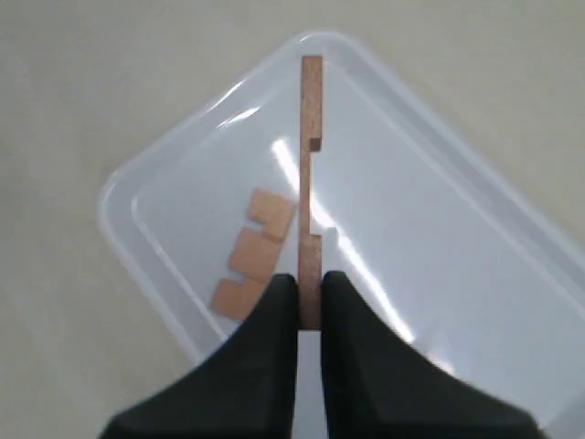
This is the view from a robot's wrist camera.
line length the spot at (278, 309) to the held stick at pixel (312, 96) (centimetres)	6.0
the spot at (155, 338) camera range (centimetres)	24.8
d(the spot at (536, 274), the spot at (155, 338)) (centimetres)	20.7
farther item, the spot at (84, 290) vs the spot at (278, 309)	spot at (84, 290)
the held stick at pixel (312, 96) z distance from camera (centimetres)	12.4
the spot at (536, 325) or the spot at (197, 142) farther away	spot at (197, 142)
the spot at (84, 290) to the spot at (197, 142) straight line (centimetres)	10.7
